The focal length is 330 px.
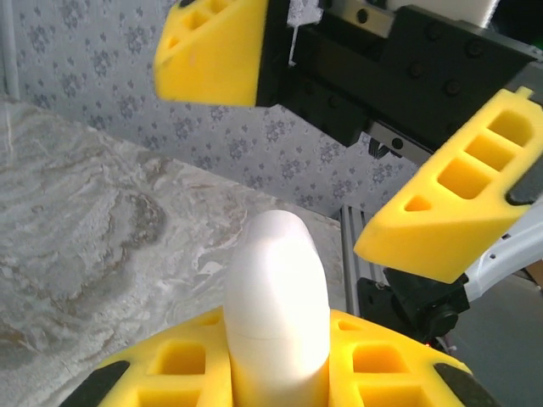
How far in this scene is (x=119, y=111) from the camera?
2.224 feet

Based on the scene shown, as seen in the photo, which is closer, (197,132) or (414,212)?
(414,212)

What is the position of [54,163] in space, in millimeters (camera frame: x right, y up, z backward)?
(-330, 62, -507)

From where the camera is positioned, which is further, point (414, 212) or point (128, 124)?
point (128, 124)

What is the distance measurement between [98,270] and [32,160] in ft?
0.764

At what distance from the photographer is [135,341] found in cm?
34.0

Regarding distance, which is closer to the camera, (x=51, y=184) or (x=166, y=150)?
(x=51, y=184)

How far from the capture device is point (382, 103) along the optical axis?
0.409 feet

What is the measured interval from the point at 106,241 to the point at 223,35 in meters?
0.367

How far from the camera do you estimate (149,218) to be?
488mm

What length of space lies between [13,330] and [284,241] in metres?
0.361

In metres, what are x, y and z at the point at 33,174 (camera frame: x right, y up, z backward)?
(-0.339, 0.042, -0.473)

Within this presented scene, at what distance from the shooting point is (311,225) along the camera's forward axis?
2.034ft

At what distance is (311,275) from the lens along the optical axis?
0.062 meters

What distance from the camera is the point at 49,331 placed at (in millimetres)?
319

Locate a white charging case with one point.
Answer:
(276, 300)

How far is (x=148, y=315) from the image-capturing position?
0.368 meters

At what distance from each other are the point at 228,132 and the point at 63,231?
0.363 metres
